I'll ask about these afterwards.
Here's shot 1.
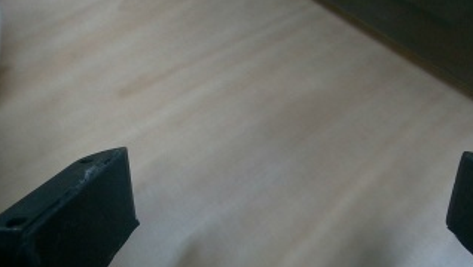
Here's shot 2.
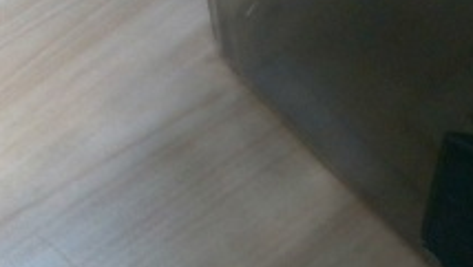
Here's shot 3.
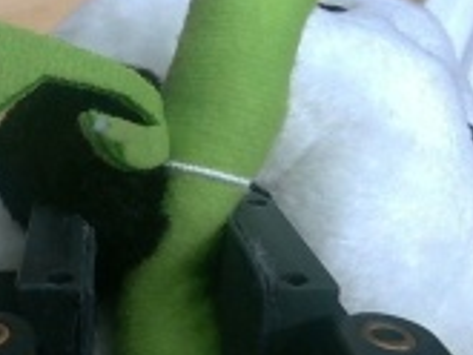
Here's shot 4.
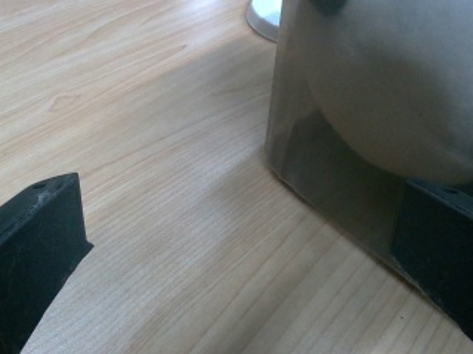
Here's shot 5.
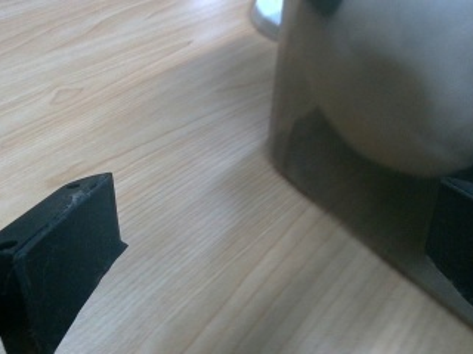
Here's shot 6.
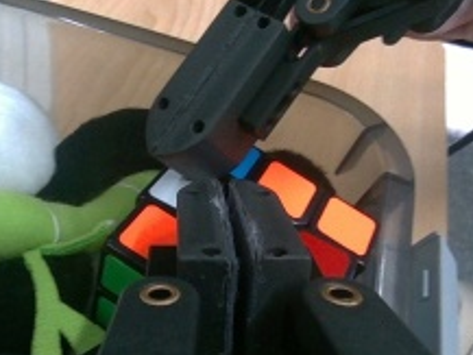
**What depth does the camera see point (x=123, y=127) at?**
~18.1 cm.

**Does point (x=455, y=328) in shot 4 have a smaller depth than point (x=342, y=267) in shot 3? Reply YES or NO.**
NO.

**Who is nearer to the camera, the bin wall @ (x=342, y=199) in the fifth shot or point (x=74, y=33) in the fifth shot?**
The bin wall @ (x=342, y=199) in the fifth shot.

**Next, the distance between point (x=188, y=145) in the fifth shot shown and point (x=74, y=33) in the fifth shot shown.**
~14.2 cm.

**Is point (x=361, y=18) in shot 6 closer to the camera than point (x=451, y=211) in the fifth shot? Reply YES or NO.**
NO.

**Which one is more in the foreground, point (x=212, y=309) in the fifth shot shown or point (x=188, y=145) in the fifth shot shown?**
Point (x=212, y=309) in the fifth shot shown.

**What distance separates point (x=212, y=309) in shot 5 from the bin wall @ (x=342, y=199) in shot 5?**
~8.2 cm.

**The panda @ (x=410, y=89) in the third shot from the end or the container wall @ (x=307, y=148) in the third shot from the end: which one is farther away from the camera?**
The container wall.

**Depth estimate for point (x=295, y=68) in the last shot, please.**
~11.2 cm.

